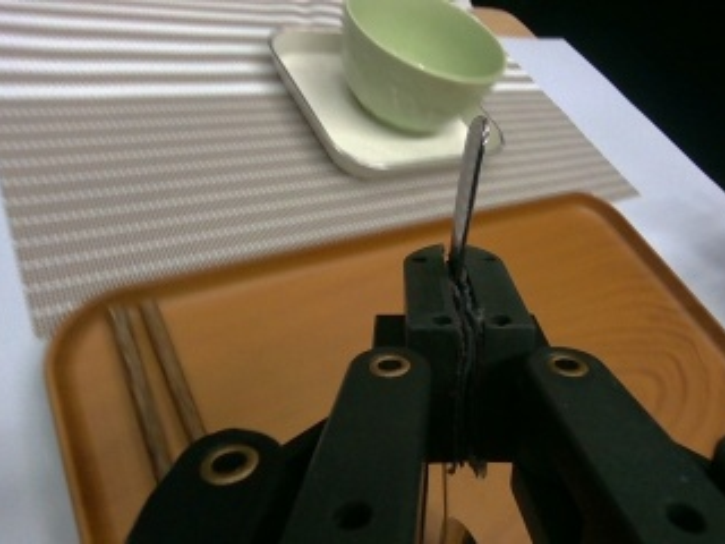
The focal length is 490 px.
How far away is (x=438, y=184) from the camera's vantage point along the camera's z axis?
0.346 metres

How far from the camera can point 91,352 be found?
206 mm

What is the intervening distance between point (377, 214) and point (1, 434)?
0.208 meters

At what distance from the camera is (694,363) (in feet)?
1.017

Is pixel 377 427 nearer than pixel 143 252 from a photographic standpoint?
Yes

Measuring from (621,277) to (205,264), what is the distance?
0.925 ft

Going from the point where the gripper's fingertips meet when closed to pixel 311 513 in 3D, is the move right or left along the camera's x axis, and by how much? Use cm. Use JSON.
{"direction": "left", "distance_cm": 2.4}

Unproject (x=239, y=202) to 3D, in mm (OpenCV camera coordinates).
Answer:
(-68, -39, 282)

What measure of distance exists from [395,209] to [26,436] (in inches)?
8.57

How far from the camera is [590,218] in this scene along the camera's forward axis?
1.236ft

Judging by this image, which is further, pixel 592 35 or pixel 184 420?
pixel 592 35

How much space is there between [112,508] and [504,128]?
1.259 ft

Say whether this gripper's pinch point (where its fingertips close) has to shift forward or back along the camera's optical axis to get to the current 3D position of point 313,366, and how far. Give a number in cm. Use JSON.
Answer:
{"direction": "forward", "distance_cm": 12.0}

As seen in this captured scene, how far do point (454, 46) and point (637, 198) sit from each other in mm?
213

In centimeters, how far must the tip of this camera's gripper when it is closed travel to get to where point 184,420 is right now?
13.5

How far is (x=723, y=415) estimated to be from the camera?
0.291 m

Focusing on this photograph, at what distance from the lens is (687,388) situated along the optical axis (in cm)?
29.5

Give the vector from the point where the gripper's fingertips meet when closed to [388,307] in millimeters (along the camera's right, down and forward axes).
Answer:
(-5, 11, 153)

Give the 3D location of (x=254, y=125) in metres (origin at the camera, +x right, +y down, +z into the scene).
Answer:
(-0.069, -0.095, 0.325)

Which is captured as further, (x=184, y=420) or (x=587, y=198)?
(x=587, y=198)

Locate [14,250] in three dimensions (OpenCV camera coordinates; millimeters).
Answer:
(-152, -9, 229)

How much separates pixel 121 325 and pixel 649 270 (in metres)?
0.348

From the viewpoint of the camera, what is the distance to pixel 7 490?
17.7cm

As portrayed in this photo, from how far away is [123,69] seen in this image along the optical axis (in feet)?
1.052

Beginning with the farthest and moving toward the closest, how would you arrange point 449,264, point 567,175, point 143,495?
1. point 567,175
2. point 143,495
3. point 449,264

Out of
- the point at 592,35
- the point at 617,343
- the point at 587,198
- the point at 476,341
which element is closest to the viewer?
the point at 476,341

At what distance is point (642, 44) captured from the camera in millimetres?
1014
